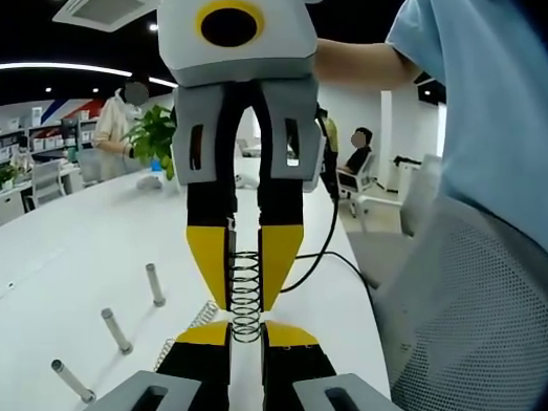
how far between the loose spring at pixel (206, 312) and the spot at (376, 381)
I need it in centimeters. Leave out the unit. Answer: 20
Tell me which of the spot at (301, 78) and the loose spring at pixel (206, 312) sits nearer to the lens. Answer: spot at (301, 78)
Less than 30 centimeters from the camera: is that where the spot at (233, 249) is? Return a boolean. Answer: true
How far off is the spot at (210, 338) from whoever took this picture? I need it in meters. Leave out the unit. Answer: 0.08
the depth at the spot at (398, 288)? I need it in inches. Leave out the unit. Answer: 9
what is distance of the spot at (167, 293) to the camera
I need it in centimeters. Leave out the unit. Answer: 25
